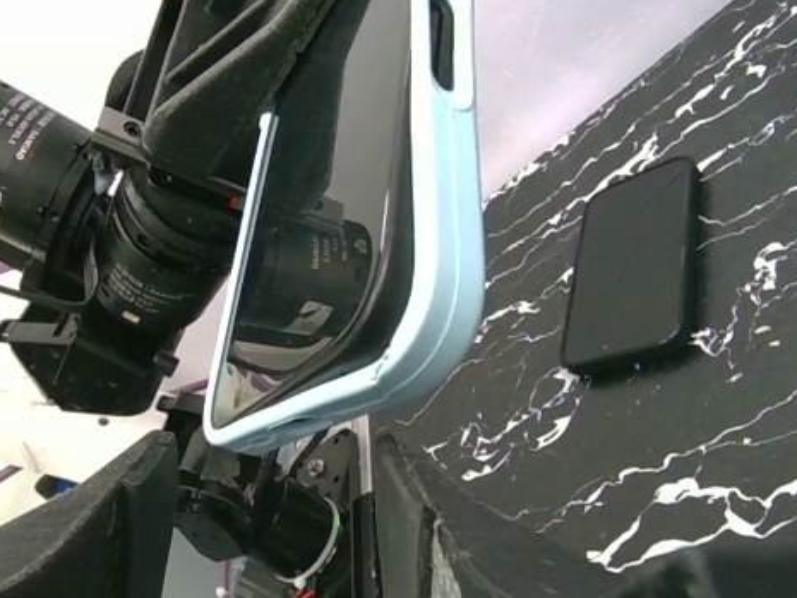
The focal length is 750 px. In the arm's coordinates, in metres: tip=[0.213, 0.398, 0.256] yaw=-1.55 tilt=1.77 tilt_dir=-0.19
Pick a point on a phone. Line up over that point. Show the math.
Phone: pixel (355, 266)
Going straight down, the gripper lands at: (272, 446)
Gap right in the picture ~ 0.044 m
Gap up in the picture ~ -0.017 m, after correcting for the viewing angle (in raw pixels, the point is above the landing spot)
Picture right, in the arm's axes = (cos(yaw), sin(yaw)) = (cos(-1.55), sin(-1.55)) = (0.021, -1.000)
Picture up, in the arm's axes = (-sin(yaw), cos(yaw)) = (1.000, 0.021)
Move = gap right * picture right + gap up * picture up = 0.044 * (0.021, -1.000) + (-0.017) * (1.000, 0.021) = (-0.016, -0.044) m
New position = tip + move = (0.213, 0.398) + (-0.016, -0.044) = (0.197, 0.354) m
Distance to move = sqrt((-0.016)**2 + (-0.044)**2) = 0.047 m
Already lined up (within 0.02 m)? 0.047 >= 0.02, so no
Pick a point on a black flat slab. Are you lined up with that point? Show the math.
Black flat slab: pixel (629, 266)
Going straight down, the gripper lands at: (272, 446)
Gap right in the picture ~ 0.070 m
Gap up in the picture ~ 0.279 m
Picture right, in the arm's axes = (cos(yaw), sin(yaw)) = (cos(-1.55), sin(-1.55)) = (0.021, -1.000)
Picture up, in the arm's axes = (-sin(yaw), cos(yaw)) = (1.000, 0.021)
Move = gap right * picture right + gap up * picture up = 0.070 * (0.021, -1.000) + 0.279 * (1.000, 0.021) = (0.280, -0.064) m
New position = tip + move = (0.213, 0.398) + (0.280, -0.064) = (0.493, 0.334) m
Distance to move = sqrt(0.280**2 + (-0.064)**2) = 0.287 m
Lined up (within 0.02 m)? 0.287 >= 0.02, so no
